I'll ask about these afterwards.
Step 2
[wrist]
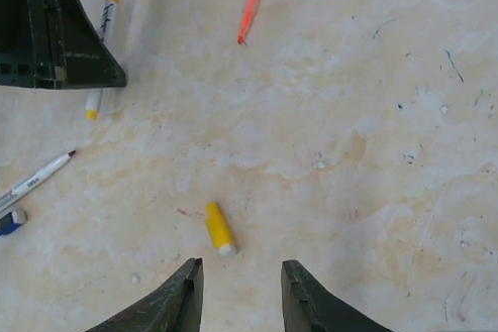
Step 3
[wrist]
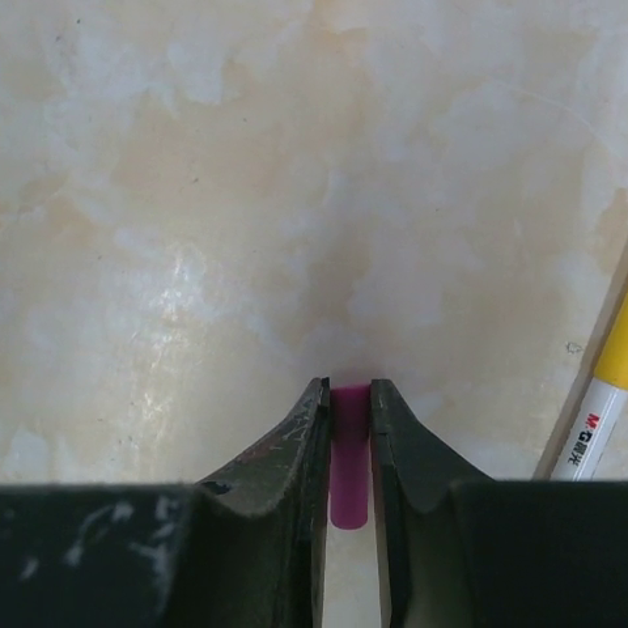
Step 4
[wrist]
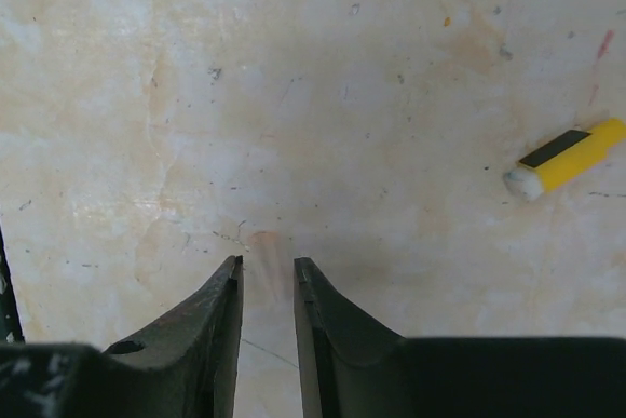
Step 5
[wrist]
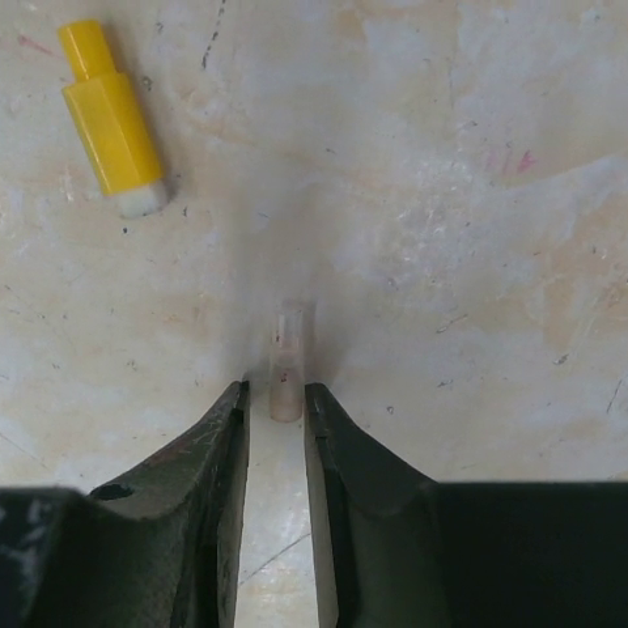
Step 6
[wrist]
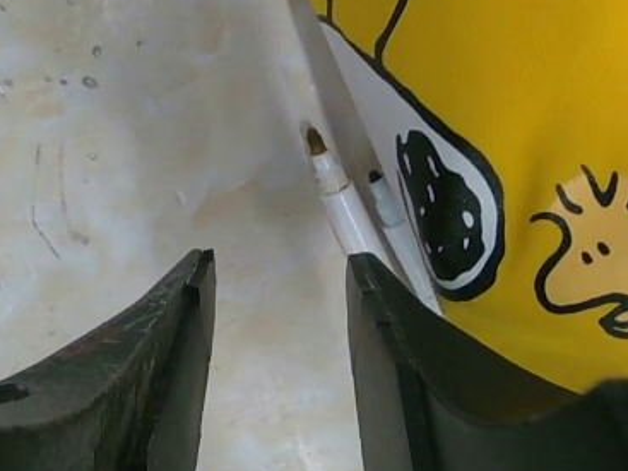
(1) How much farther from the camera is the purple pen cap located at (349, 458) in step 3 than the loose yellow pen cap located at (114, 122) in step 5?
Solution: 3.5 cm
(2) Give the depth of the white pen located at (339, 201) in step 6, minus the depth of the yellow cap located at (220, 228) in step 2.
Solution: -11.0 cm
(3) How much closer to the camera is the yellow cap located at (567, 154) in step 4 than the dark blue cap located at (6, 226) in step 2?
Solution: 23.0 cm
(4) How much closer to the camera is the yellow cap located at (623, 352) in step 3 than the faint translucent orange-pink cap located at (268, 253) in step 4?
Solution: 2.9 cm
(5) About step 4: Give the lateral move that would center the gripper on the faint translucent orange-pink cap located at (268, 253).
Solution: 0.1 cm to the left
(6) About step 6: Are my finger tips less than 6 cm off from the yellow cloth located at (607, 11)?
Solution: no
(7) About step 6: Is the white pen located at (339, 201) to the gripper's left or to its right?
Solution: right
